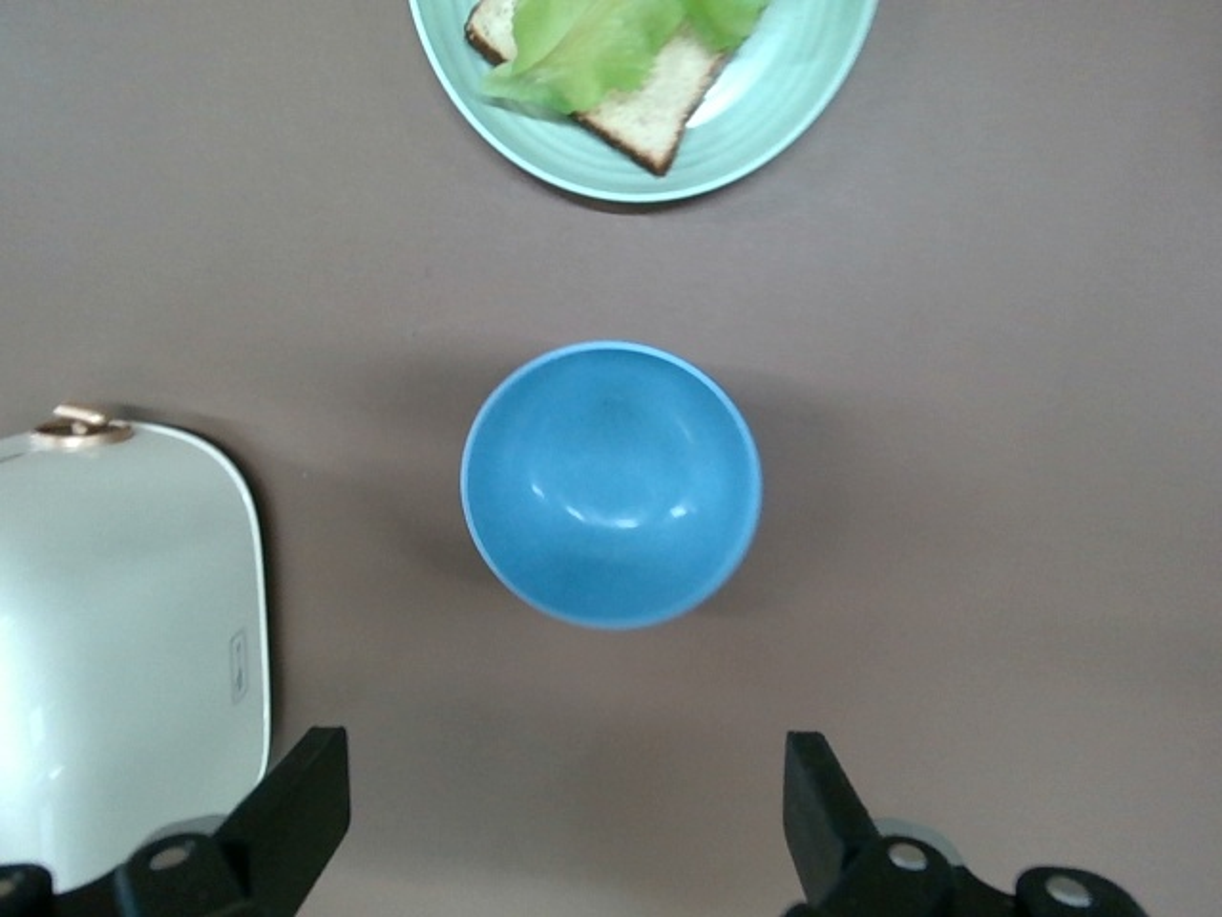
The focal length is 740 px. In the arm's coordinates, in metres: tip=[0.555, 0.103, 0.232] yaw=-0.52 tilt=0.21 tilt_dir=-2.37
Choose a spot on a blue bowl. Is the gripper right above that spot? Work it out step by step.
Blue bowl: at (613, 486)
Spot straight below the gripper: (621, 463)
Gap right in the image ≈ -0.004 m
Gap up in the image ≈ -0.013 m
Image right, in the arm's axes = (cos(yaw), sin(yaw)) = (cos(-0.52), sin(-0.52)) = (0.868, -0.497)
Image up, in the arm's axes = (-sin(yaw), cos(yaw)) = (0.497, 0.868)
Move = gap right × image right + gap up × image up = -0.004 × (0.868, -0.497) + (-0.013) × (0.497, 0.868) = (-0.010, -0.009) m
Goal = tip + move = (0.555, 0.103) + (-0.010, -0.009) = (0.545, 0.094) m
Distance to move = √((-0.010)² + (-0.009)²) = 0.013 m
Lined up (within 0.02 m)? 0.013 < 0.02, so yes
